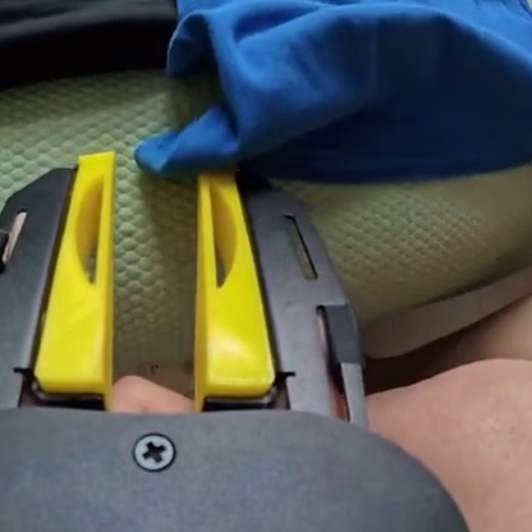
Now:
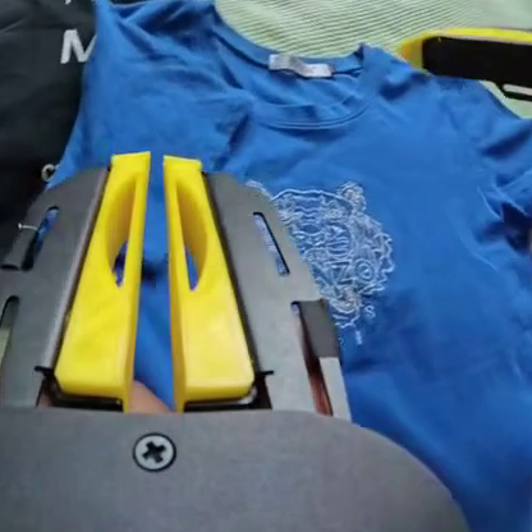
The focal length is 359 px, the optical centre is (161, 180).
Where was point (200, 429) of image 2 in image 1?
on the gripper
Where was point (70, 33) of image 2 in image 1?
out of view
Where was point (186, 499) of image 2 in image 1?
on the gripper
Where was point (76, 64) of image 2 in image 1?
out of view
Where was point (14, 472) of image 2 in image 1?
on the gripper
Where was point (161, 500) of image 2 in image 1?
on the gripper
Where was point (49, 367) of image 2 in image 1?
on the gripper
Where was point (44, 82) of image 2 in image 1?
out of view
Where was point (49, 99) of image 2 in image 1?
out of view
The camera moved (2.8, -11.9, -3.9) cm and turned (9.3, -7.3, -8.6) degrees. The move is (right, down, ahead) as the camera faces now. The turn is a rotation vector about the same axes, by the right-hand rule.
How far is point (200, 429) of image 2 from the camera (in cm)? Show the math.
Match in image 1: it moves with the camera, so can't triangulate
Depth by eye ≈ 4.9 cm
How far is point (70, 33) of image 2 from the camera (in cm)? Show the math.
Match in image 1: out of view, so can't triangulate
Depth by eye ≈ 31.1 cm
